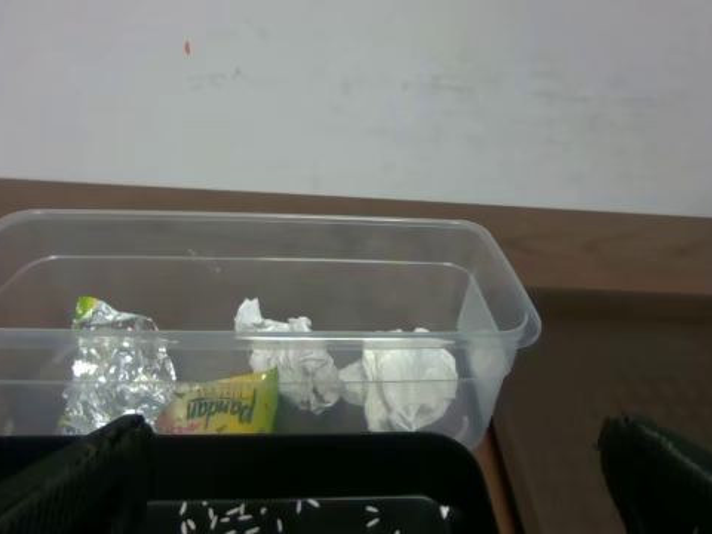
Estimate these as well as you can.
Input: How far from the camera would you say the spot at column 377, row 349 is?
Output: I'd say 23.6 cm.
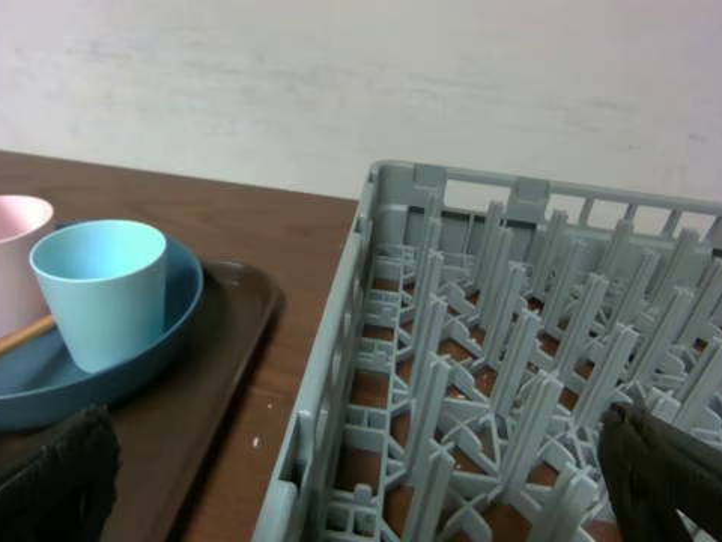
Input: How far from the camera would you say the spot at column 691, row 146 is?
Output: I'd say 54.3 cm.
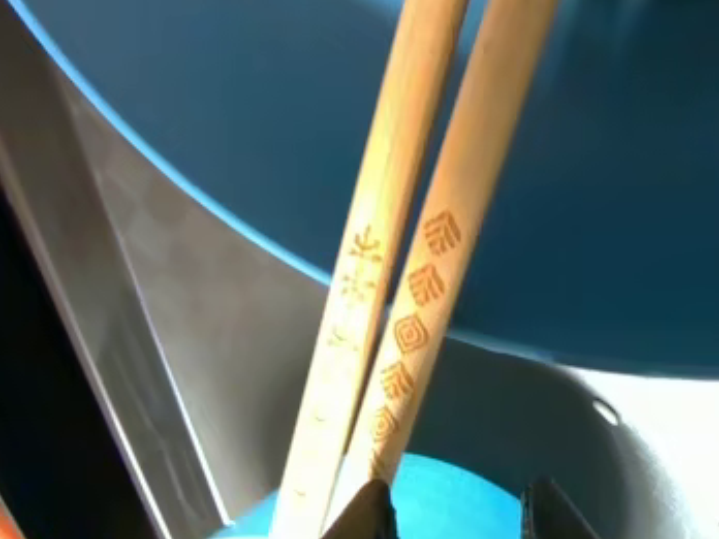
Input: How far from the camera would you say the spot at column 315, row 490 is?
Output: I'd say 9.9 cm.
